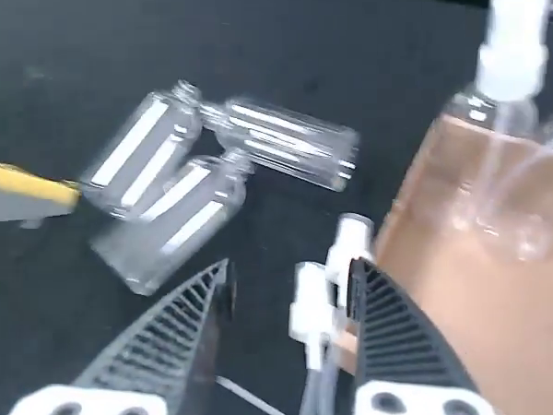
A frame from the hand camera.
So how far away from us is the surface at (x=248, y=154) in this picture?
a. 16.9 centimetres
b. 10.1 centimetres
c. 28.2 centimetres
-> c. 28.2 centimetres
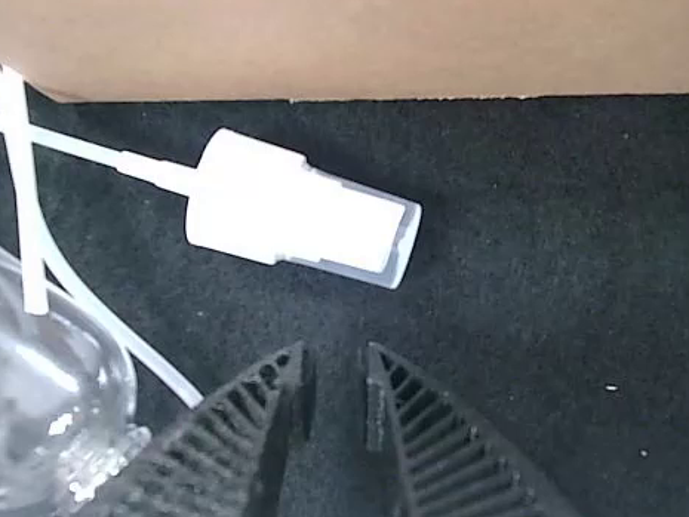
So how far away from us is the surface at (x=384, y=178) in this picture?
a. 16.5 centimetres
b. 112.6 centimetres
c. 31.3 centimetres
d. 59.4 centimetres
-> a. 16.5 centimetres
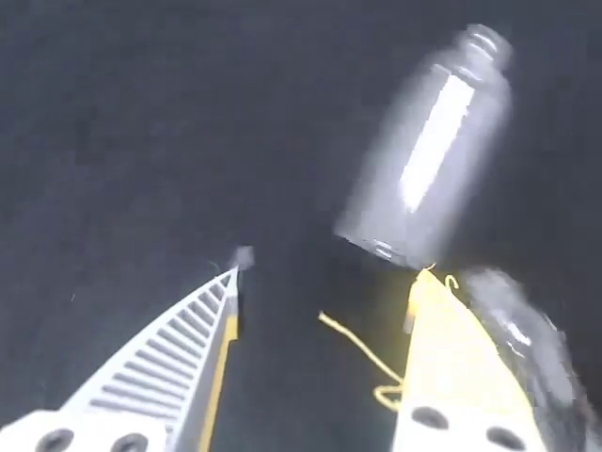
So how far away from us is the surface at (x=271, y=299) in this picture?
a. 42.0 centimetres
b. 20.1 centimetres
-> b. 20.1 centimetres
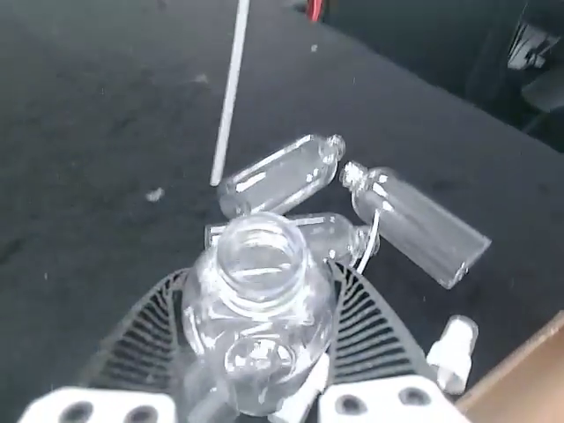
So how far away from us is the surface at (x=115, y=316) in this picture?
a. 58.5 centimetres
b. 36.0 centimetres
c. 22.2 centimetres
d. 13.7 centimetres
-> c. 22.2 centimetres
